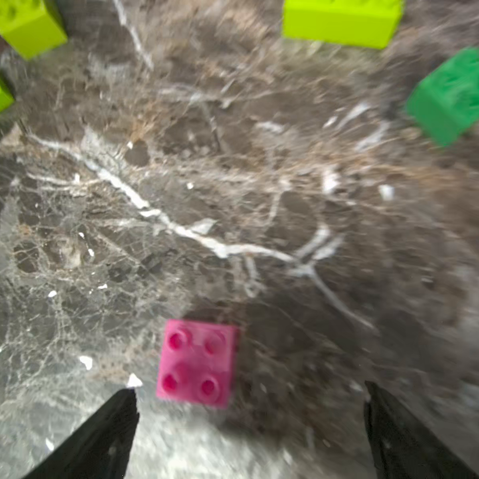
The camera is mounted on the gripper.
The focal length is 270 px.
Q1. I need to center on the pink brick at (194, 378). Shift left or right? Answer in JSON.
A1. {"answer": "left"}

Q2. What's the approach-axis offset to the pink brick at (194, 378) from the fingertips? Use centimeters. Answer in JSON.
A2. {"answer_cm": 1.8}

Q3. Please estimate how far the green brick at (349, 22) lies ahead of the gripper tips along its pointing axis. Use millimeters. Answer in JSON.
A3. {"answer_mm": 130}

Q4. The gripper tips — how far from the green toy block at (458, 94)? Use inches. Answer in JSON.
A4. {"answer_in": 6.6}

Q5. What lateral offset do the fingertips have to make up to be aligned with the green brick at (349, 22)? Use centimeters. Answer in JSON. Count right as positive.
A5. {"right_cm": 5.6}

